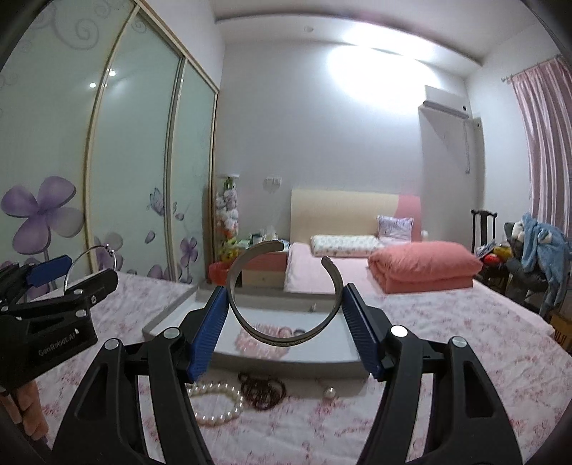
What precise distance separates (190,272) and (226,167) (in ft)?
3.927

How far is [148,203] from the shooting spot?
1300 mm

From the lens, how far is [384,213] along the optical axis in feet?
7.224

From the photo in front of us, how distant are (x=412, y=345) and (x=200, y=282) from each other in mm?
2294

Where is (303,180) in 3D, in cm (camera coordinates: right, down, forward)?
(18.8, -55.1, 229.7)

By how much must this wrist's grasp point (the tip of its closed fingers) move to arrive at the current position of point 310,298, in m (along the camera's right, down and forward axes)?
(0.049, 0.096, 0.305)

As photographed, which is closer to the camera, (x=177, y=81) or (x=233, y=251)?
(x=177, y=81)

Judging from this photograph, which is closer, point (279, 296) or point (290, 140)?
point (279, 296)

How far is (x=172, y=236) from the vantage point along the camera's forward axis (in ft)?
5.207

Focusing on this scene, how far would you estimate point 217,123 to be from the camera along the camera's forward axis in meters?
2.265

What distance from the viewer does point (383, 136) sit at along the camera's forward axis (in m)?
2.167

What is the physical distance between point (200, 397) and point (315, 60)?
9.853ft

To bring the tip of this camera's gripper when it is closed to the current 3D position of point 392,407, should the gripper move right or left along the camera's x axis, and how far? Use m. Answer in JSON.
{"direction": "right", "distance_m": 0.028}

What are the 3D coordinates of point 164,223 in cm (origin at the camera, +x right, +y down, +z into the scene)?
(-93.1, -6.8, 152.2)

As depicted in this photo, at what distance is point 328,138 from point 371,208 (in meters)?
0.890

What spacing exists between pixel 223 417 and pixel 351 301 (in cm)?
19.8

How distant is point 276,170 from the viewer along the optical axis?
2303 millimetres

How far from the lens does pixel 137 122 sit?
3.441 ft

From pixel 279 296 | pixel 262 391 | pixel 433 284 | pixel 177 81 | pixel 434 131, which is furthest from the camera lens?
pixel 434 131

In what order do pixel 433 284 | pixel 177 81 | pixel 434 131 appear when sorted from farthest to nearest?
pixel 434 131, pixel 177 81, pixel 433 284

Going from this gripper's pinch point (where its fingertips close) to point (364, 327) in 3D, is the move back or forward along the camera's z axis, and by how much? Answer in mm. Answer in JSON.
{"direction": "back", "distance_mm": 46}

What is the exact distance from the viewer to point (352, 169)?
2.245m

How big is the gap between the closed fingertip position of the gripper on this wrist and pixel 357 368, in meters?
0.186

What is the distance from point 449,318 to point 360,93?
2591mm

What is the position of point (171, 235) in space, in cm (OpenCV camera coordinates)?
(-89.0, 2.6, 155.8)

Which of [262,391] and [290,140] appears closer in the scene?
[262,391]

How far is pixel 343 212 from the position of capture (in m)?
2.242
